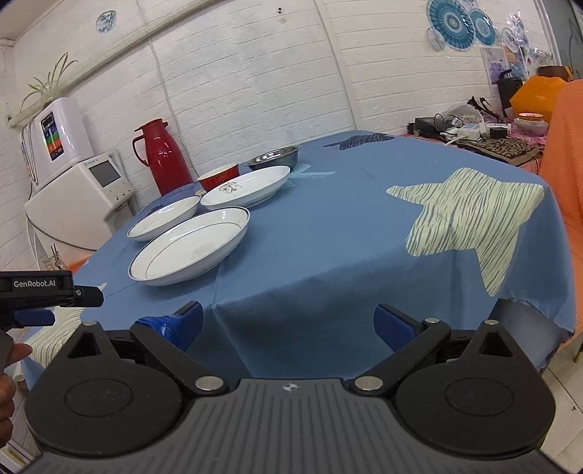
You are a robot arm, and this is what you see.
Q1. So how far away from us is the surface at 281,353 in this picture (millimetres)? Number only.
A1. 251

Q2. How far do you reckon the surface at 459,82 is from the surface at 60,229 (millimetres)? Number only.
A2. 1875

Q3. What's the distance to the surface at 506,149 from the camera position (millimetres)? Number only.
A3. 592

